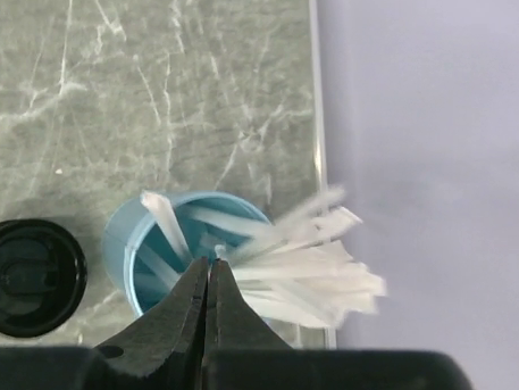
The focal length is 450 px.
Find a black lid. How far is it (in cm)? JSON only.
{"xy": [21, 267], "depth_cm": 34.4}
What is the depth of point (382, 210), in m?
0.46
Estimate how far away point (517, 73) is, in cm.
31.7
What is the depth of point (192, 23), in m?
0.43
